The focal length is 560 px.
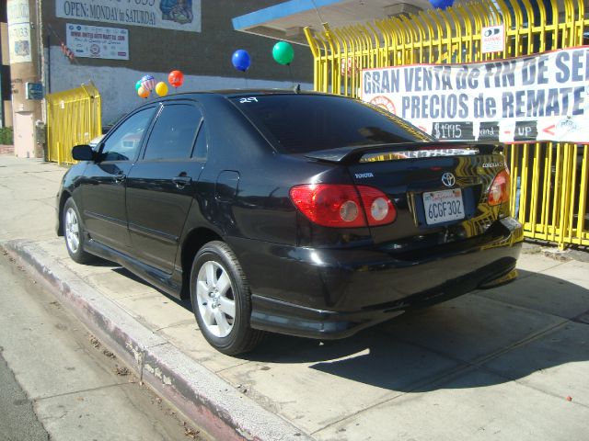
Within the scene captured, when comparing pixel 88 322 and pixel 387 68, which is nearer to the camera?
pixel 88 322

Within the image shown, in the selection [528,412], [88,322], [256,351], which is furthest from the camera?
[88,322]

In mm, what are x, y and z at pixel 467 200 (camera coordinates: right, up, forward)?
(1058, 121, 3418)

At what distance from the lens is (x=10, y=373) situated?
12.3 ft

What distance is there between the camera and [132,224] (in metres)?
4.52

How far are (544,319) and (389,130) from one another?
181 centimetres

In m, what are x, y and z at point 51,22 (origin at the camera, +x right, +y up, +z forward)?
(-10.39, 8.50, 24.02)

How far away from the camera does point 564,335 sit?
387 centimetres

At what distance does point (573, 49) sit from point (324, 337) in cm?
425

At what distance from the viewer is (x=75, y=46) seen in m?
24.9

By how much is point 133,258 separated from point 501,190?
9.52 ft

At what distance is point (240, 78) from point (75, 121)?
1486 cm

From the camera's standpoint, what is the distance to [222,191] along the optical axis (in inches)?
137

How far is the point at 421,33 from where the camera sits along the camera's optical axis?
687 cm

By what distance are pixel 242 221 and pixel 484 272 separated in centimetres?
154

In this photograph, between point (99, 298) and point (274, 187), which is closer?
point (274, 187)

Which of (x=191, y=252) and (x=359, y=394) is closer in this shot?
(x=359, y=394)

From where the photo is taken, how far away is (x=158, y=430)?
311cm

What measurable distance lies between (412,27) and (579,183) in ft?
8.90

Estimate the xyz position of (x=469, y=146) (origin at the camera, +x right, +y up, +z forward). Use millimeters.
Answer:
(1122, 474, 3588)

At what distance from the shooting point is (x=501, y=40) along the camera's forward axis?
20.3ft

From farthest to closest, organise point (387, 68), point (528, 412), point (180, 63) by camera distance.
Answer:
point (180, 63)
point (387, 68)
point (528, 412)

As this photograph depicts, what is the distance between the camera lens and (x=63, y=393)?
3.50m
